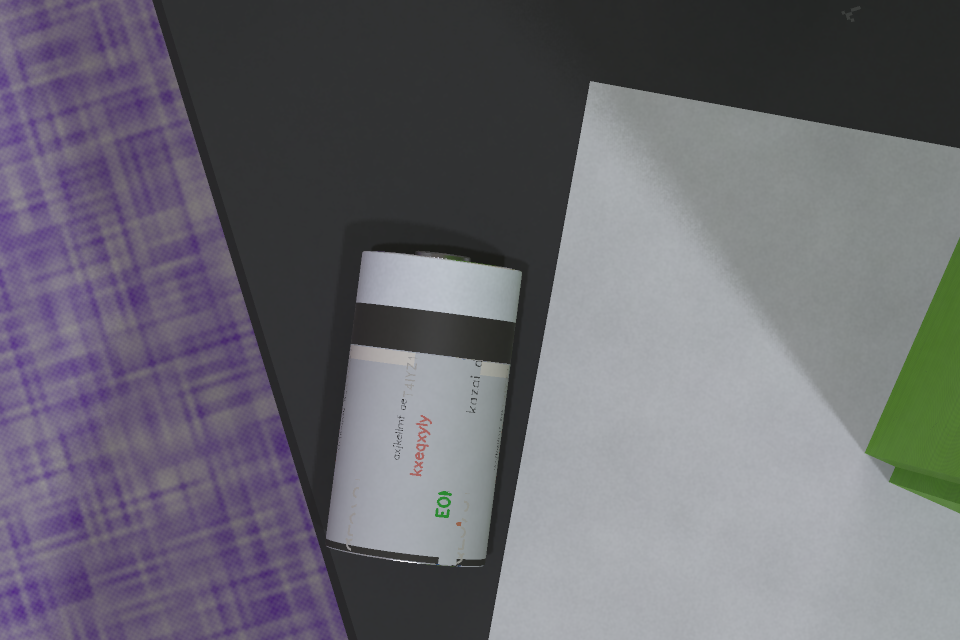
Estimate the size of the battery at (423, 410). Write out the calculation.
Actual size ≈ 6.2 cm
Opposite edges: (404, 561), (443, 253)
Size in the image = sqrt((443 - 404)^2 + (561 - 253)^2) = 310 px
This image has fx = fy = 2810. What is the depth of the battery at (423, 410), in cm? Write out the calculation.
Depth = focal length * actual size / size in the image = 2810 * 6.2 / 310 = 56.2 cm
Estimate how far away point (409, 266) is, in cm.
56.1
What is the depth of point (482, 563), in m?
0.571
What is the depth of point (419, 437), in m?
0.559
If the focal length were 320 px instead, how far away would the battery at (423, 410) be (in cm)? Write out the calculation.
Depth = focal length * actual size / size in the image = 320 * 6.2 / 310 = 6.4 cm
